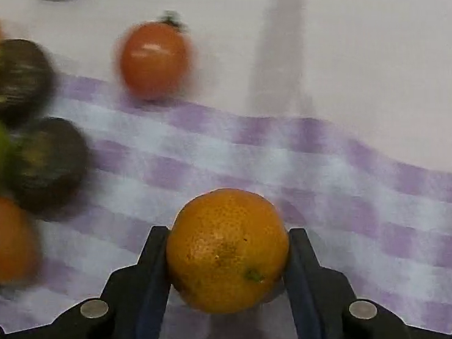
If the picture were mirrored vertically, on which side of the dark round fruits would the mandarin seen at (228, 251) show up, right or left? right
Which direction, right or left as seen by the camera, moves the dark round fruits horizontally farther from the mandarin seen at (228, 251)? left
